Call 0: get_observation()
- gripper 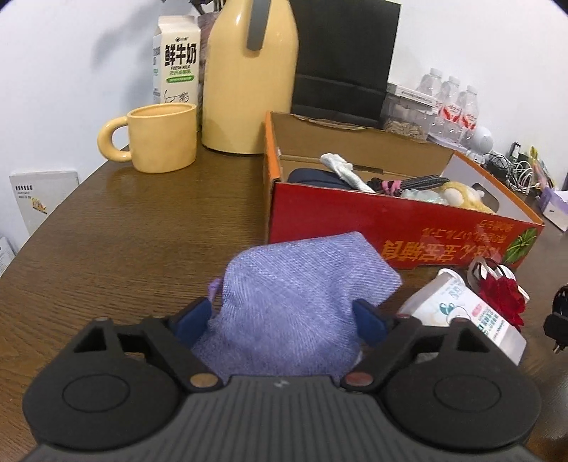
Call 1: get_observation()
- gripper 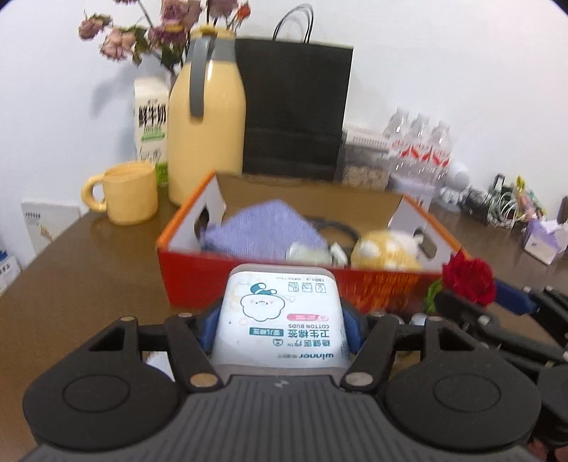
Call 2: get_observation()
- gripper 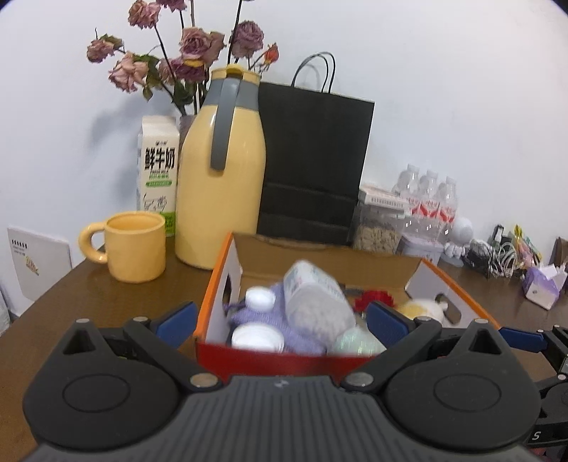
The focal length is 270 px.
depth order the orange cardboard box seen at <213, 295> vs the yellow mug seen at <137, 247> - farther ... the yellow mug
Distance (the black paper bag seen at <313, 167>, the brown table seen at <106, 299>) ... 42.1 centimetres
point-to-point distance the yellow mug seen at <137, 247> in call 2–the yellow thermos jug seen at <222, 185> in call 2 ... 14.7 centimetres
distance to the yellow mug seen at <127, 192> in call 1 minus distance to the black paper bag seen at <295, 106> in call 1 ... -14.0 centimetres
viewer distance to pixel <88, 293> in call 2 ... 28.0 centimetres
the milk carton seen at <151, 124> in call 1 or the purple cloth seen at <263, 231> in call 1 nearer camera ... the purple cloth
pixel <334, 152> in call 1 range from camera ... 52.4 centimetres
